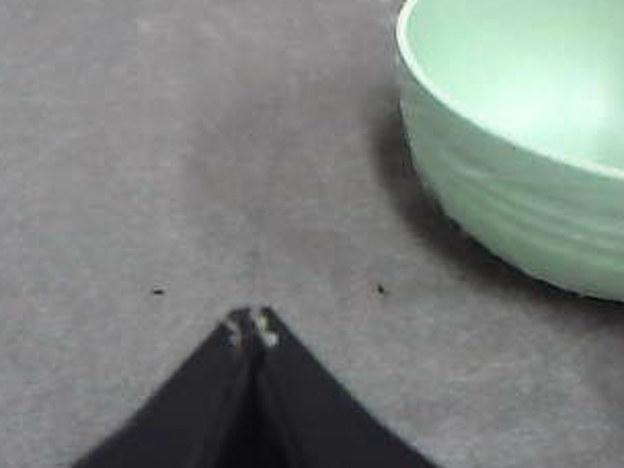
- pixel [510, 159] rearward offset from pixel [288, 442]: 16.2 centimeters
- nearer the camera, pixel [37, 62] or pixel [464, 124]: pixel [464, 124]
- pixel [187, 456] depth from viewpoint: 9.0 centimeters
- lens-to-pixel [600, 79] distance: 36.6 centimeters
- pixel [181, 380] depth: 10.6 centimeters
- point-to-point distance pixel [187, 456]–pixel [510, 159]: 18.2 centimeters
